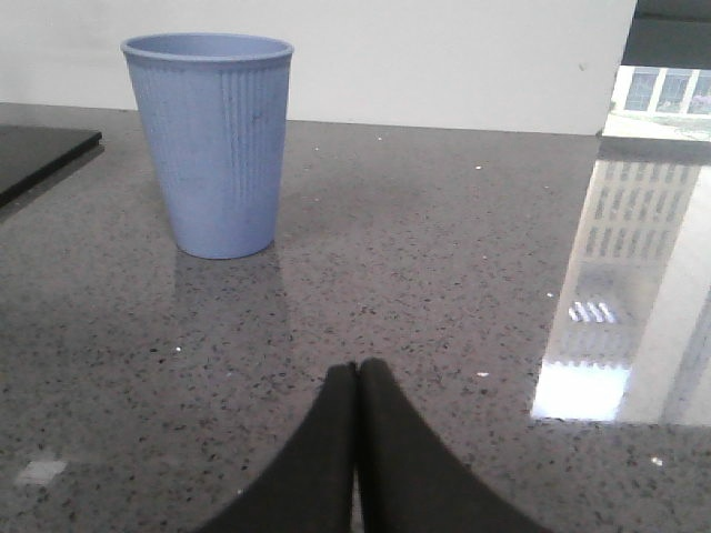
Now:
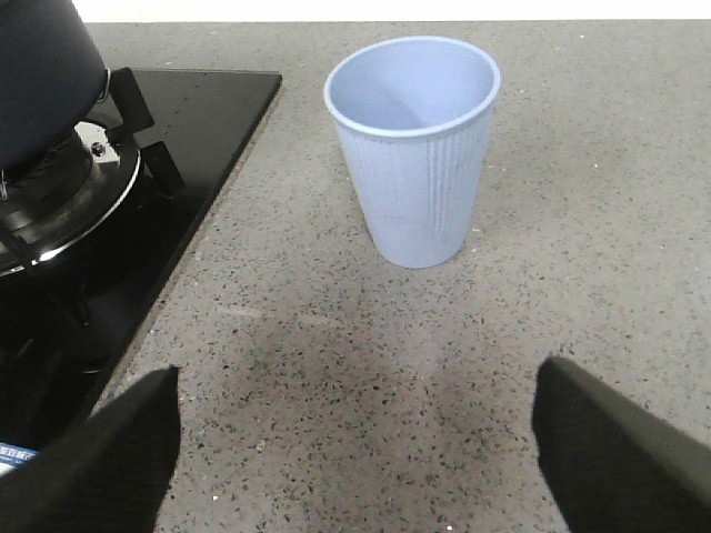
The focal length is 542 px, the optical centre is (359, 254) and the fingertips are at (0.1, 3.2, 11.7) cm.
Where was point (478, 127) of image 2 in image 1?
[273, 77]
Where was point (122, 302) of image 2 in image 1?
out of view
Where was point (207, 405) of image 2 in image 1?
out of view
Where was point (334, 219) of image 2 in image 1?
[135, 226]
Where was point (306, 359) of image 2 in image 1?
[68, 330]
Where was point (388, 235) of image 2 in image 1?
[185, 209]
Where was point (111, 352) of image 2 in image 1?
out of view
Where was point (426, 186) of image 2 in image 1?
[222, 135]
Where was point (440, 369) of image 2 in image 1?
[234, 330]
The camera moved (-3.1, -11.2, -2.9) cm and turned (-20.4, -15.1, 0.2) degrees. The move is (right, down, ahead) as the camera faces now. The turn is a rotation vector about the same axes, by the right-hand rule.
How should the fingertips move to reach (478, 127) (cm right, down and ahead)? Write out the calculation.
In image 1: (273, 77)
Lens distortion: small
Corrected for the turn = (273, 77) rotated by (20.4, 15.1, -0.2) degrees = (414, -175)
Disparity in y = -175 - 127 = -302 px
Pixels from centre = -175 - 254 = -429 px
Depth = (focal length * move down - pixels from centre * move ahead) / disparity = (542 * (-11.2) - (-429) * (-2.9)) / (-302) = (-6070.4 - 1244.1) / (-302) = -7314.5 / (-302) = 24.2 cm
Right of the camera = (x - centre x) * depth / focal length = (478 - 359) * 24.2 / 542 = 5.3 cm
Down from the camera = (y - centre y) * depth / focal length = (127 - 254) * 24.2 / 542 = -5.7 cm
From the fingertips = (right, down, depth) - fingertips = (5.3, -5.7, 24.2) - (0.1, 3.2, 11.7) = (5.2, -8.9, 12.5) cm
If I closed now, would that point be between the fingertips? no
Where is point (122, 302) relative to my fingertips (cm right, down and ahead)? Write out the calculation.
In image 1: out of view, so can't triangulate
Depth by eye ≈ 32.0 cm
Right of the camera = (x - centre x) * depth / focal length = (122 - 359) * 32.0 / 542 = -14.0 cm
Down from the camera = (y - centre y) * depth / focal length = (302 - 254) * 32.0 / 542 = 2.8 cm
From the fingertips = (right, down, depth) - fingertips = (-14.0, 2.8, 32.0) - (0.1, 3.2, 11.7) = (-14.1, -0.4, 20.3) cm
If I closed now, would that point be between the fingertips? no
